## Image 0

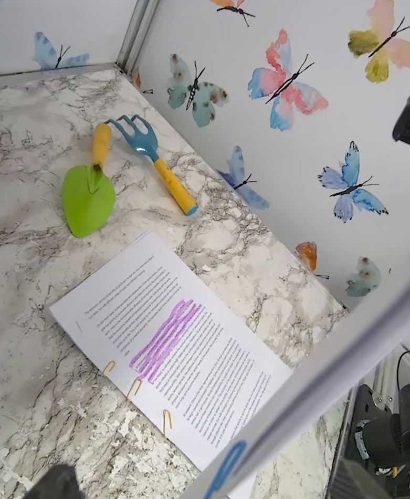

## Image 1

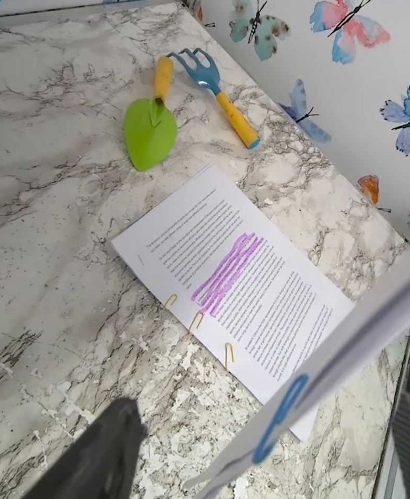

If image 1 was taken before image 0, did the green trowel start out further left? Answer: no
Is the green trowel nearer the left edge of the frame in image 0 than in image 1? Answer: yes
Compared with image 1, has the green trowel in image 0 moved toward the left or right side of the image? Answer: left
